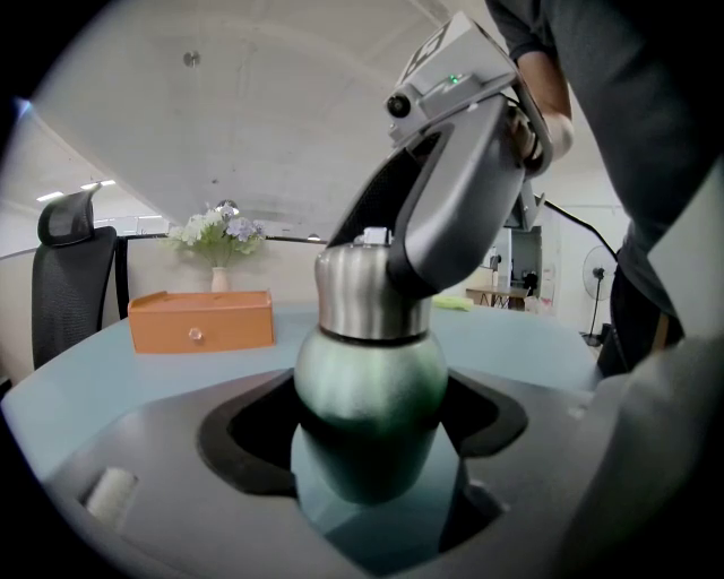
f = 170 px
Question: Camera-to-pixel (263, 239) range?
Answer: I'd say 50.4 cm.

Question: So how far away from us is pixel (229, 231) in this picture?
Answer: About 40.6 cm.

Question: Of the two, pixel (239, 163) and pixel (425, 376), which one is farther back?
Answer: That would be pixel (239, 163).

